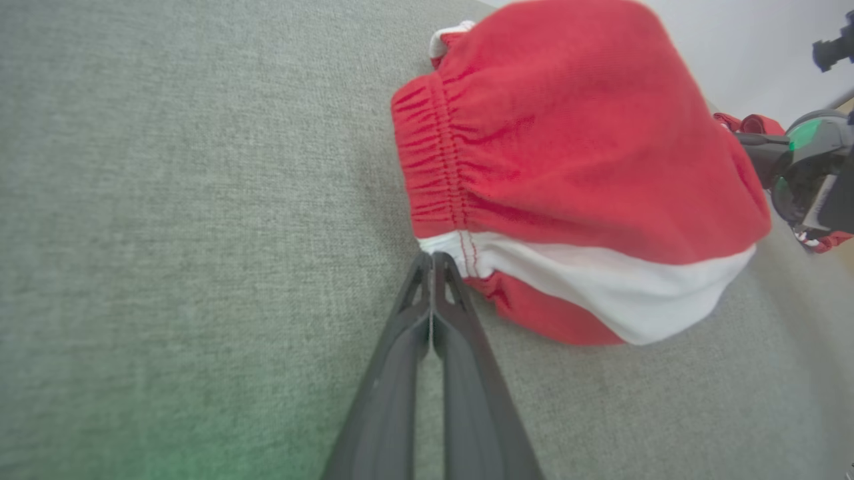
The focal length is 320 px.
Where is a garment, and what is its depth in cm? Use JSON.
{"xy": [591, 207], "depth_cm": 8.8}
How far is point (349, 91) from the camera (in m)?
0.141
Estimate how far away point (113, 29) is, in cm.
11.0
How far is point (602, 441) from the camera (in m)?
0.118
